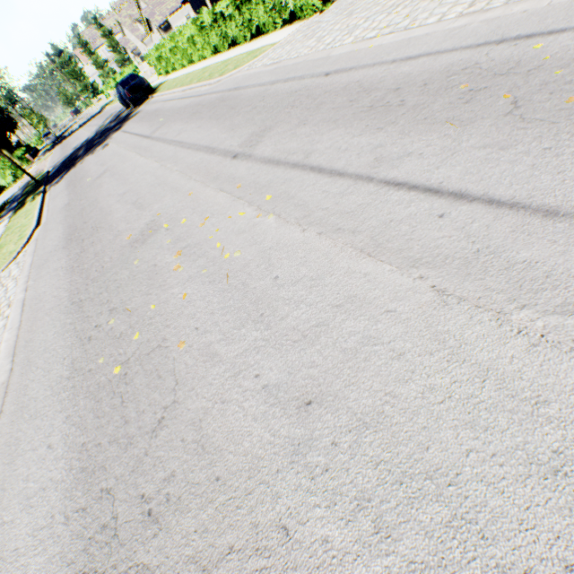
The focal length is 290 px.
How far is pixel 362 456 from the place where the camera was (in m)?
1.70

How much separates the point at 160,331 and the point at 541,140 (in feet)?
13.7

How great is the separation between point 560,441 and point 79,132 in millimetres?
46152

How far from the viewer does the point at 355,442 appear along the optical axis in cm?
176

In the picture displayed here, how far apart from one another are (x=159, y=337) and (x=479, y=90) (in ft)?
15.3

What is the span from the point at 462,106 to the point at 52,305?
7115 millimetres

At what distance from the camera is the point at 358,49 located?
6055 millimetres

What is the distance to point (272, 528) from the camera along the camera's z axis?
5.54ft

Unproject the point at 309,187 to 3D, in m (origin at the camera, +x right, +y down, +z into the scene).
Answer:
(0.30, -1.29, 3.73)

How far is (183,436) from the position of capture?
2.34 meters

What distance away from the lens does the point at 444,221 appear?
2.45 m

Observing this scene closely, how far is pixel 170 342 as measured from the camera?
10.3 feet

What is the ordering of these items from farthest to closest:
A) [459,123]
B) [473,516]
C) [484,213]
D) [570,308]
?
[459,123] → [484,213] → [570,308] → [473,516]

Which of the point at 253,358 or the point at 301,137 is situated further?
the point at 301,137

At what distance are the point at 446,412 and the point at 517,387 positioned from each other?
40 cm

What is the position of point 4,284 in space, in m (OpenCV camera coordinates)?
(-7.55, -0.06, 7.68)

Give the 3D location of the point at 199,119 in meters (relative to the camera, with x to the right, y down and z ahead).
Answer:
(-2.73, -5.23, 8.97)

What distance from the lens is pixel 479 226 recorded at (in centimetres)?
227

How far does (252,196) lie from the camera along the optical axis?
432 cm

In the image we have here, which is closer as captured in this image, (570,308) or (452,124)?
(570,308)

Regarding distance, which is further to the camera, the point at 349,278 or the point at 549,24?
the point at 549,24

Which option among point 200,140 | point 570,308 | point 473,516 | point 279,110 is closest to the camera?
point 473,516

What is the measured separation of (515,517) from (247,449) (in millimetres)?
1506
